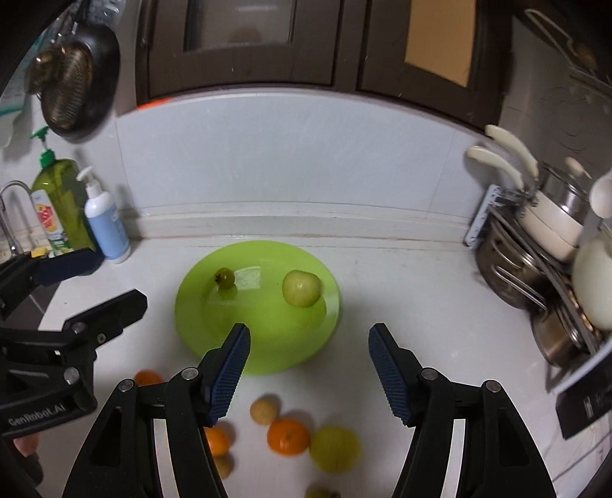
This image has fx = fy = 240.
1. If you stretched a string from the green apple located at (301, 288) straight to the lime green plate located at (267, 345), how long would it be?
About 8.1 centimeters apart.
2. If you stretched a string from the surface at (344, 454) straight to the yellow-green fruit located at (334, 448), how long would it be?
About 1.1 centimeters apart.
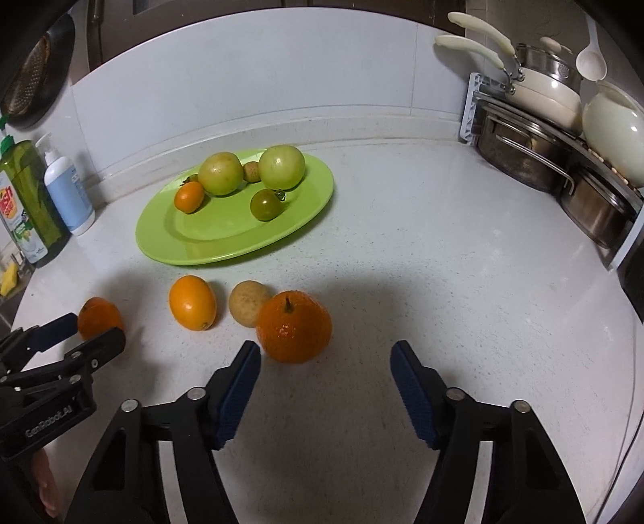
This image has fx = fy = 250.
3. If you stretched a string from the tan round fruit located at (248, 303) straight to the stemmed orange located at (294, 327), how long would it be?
About 3.9 centimeters apart.
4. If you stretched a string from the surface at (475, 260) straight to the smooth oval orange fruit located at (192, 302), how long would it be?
About 22.4 centimeters apart.
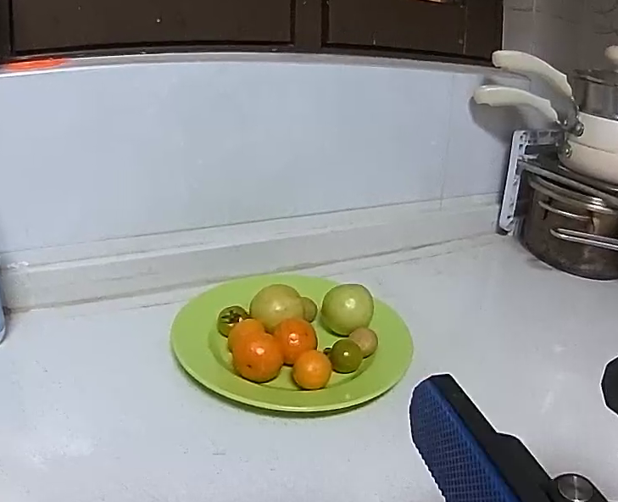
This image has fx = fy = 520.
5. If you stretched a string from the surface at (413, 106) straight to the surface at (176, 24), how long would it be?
About 32.0 centimeters apart.
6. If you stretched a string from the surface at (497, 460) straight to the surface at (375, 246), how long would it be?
About 61.4 centimeters apart.
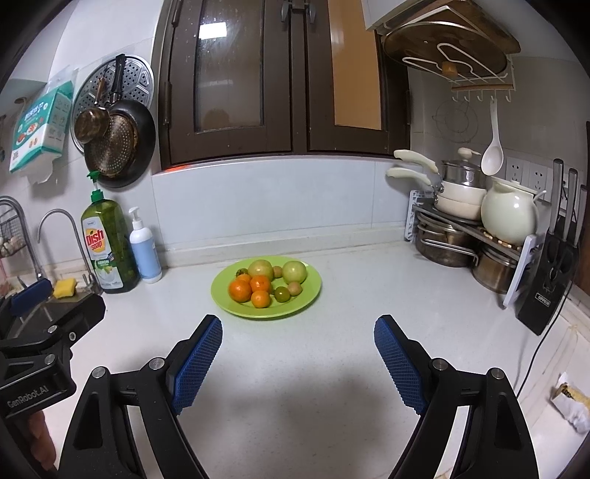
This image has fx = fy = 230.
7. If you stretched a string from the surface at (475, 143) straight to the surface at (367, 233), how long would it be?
About 44.5 centimeters apart.
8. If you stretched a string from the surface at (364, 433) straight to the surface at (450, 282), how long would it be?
About 41.4 centimeters apart.
